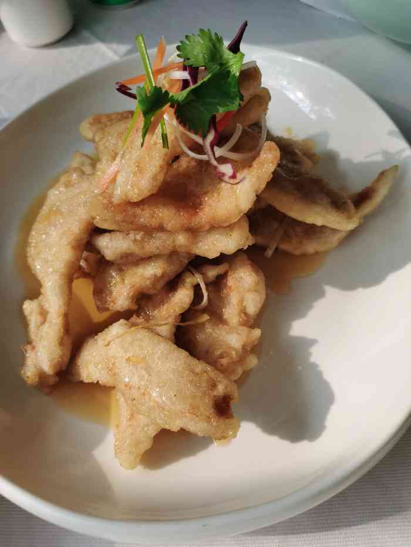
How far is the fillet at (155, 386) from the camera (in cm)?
19.8
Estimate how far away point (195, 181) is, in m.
0.204
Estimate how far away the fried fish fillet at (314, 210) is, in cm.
24.4
